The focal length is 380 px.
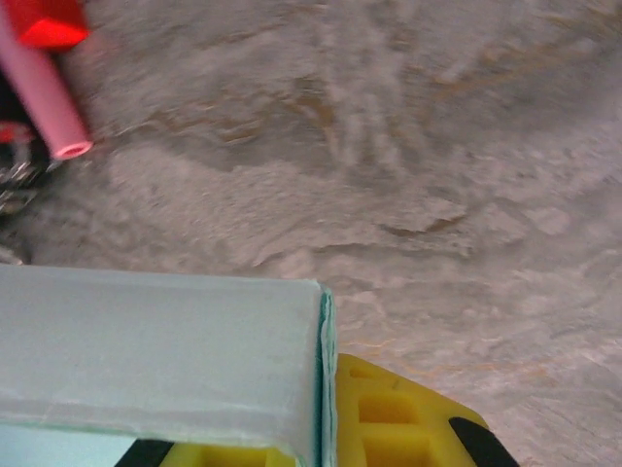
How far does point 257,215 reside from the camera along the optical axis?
218 millimetres

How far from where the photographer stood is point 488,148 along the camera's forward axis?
0.17 m

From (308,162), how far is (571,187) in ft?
0.39

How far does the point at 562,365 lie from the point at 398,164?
0.12m

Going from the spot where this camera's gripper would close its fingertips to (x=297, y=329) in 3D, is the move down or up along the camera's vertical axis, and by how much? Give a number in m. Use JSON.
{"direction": "up", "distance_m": 0.018}

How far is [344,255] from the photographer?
0.20 m

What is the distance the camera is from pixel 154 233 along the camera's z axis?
253 mm

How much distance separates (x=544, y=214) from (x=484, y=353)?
71mm

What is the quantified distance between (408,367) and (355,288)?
0.05m

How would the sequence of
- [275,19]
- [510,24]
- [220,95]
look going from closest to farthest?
[510,24] → [275,19] → [220,95]

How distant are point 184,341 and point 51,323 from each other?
27 mm

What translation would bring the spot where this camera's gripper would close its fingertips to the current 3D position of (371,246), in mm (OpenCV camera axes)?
(29, -29, 101)

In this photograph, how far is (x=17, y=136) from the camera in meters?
0.23

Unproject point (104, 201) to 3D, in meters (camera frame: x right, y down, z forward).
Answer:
(-0.147, -0.023, 0.266)

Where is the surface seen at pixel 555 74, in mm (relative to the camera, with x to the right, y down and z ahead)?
(97, -64, 150)

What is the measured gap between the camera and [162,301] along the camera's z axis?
0.07 m

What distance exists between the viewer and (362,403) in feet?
0.23

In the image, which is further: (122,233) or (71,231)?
(71,231)

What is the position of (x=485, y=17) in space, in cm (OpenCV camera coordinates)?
(7.2, -9.0, 15.6)

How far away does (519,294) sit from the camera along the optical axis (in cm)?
17.0

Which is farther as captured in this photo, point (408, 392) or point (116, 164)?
point (116, 164)

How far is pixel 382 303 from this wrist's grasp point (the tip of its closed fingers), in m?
0.11

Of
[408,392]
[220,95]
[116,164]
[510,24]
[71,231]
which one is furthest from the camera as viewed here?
[71,231]

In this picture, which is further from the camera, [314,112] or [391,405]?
[314,112]

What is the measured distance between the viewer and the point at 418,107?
173 mm

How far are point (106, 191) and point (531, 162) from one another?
0.848ft

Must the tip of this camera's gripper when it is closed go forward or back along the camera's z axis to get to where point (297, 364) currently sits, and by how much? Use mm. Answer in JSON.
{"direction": "back", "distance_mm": 32}
